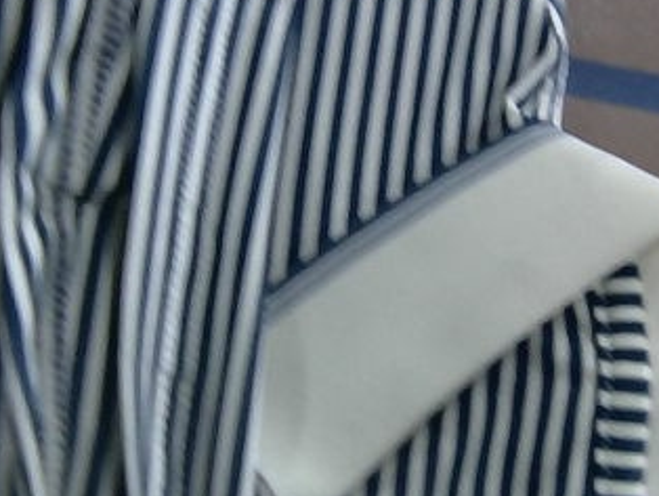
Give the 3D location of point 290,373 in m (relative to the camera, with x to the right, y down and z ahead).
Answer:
(-0.008, 0.027, 0.208)

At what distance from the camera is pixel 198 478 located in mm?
198

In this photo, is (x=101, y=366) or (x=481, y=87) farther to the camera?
(x=481, y=87)

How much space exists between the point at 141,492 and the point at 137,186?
63 millimetres

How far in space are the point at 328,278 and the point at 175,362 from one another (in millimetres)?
37

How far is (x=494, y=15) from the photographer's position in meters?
0.23

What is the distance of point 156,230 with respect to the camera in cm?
20.7

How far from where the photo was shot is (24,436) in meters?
0.20

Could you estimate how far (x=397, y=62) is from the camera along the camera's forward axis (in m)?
0.22

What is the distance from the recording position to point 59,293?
20.4 centimetres

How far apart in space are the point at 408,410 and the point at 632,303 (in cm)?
5.7

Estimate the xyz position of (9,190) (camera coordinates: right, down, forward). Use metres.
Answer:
(-0.065, -0.012, 0.207)

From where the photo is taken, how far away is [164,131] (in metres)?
0.21

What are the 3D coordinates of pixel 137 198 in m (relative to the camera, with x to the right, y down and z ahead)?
(-0.040, -0.010, 0.208)

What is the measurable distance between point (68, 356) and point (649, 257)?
0.421 feet

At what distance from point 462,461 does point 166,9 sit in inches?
4.64

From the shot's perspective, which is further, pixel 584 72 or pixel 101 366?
pixel 584 72

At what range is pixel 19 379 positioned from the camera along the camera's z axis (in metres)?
0.20

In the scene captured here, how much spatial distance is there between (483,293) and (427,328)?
0.049 ft

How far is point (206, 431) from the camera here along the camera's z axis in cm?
20.0

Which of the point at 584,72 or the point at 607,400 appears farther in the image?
the point at 584,72
